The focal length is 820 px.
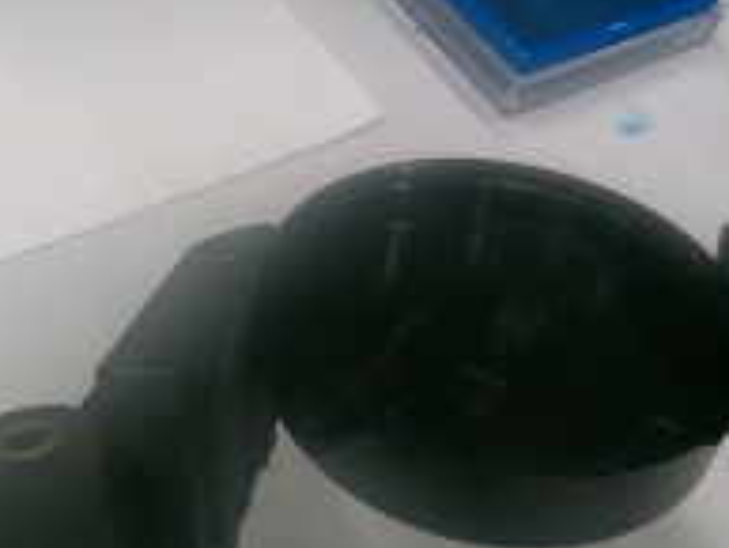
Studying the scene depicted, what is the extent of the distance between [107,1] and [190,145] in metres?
0.053

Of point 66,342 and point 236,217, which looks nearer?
point 66,342

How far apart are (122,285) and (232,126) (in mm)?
50

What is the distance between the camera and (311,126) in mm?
201

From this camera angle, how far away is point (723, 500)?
0.160 m

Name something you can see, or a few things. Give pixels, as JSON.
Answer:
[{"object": "cap", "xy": [500, 353]}]

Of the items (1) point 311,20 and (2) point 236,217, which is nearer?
(2) point 236,217

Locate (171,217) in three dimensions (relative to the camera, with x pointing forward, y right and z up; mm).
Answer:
(179, -41, 12)

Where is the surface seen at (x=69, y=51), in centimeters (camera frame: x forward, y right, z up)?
(20.3, -7.0, 5.4)

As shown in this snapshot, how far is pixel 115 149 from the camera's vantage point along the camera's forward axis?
7.37 inches

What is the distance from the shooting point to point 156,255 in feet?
0.567

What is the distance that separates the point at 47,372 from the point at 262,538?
50 millimetres

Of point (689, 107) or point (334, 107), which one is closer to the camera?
point (334, 107)

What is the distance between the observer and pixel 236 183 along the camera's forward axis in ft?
0.614

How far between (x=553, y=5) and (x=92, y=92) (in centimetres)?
12.3

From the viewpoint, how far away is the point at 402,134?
204mm

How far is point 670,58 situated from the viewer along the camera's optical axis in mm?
242

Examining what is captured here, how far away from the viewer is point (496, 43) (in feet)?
0.683
